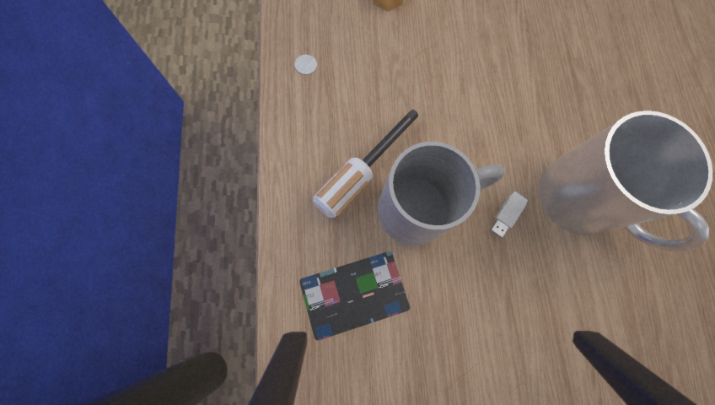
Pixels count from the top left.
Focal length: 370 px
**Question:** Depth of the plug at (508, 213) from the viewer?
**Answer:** 34 cm.

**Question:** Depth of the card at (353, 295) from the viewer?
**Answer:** 32 cm.

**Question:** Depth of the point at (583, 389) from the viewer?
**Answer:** 31 cm.

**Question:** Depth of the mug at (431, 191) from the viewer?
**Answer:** 35 cm.

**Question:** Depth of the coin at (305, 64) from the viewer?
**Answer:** 38 cm.

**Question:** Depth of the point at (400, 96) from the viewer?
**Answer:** 37 cm.

